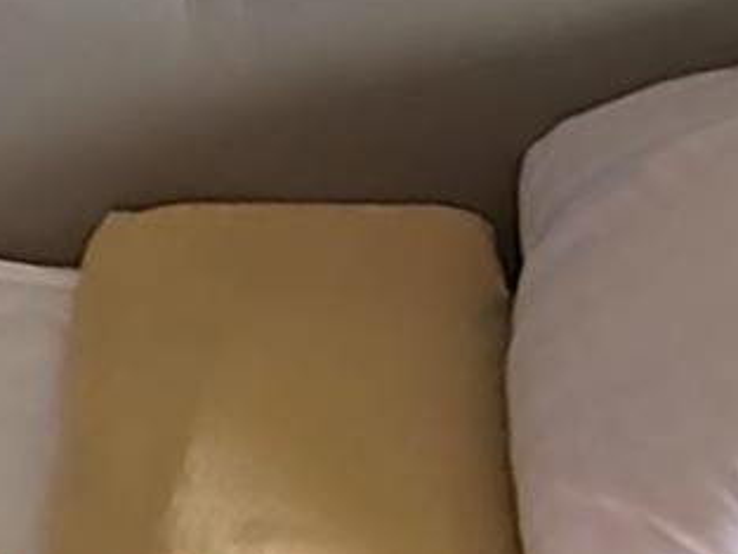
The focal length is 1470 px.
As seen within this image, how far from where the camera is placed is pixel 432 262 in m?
0.651

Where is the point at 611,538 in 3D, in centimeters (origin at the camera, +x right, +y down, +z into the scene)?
(7.2, 7.7, 44.2)

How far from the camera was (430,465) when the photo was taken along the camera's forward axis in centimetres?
54.3

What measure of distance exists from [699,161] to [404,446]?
149 millimetres

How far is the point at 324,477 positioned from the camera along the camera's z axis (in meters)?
0.523

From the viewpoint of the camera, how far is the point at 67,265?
2.231 feet

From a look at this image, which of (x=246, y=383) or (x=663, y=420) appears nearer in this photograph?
(x=663, y=420)

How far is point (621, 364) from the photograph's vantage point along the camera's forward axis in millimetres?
463

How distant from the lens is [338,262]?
0.643m

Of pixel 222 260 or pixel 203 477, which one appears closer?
pixel 203 477

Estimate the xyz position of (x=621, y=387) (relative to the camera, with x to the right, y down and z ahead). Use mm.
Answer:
(77, 34, 456)

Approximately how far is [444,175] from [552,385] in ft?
0.631

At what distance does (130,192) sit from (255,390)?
14.7 centimetres

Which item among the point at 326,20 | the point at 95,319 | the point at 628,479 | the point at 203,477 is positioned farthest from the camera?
the point at 326,20

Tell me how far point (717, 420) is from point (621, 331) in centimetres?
5.1

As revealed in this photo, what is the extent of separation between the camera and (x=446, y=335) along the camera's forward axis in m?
0.614

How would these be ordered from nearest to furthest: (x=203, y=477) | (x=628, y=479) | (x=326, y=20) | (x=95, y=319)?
(x=628, y=479) → (x=203, y=477) → (x=95, y=319) → (x=326, y=20)

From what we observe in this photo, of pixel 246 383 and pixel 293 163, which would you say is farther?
pixel 293 163

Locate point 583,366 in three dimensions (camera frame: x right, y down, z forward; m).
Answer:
(0.069, 0.029, 0.477)

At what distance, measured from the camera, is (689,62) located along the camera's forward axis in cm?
61.6

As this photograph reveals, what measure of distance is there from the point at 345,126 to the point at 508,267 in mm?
96

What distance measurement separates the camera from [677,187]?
51.5cm

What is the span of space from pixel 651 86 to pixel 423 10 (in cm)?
10.3
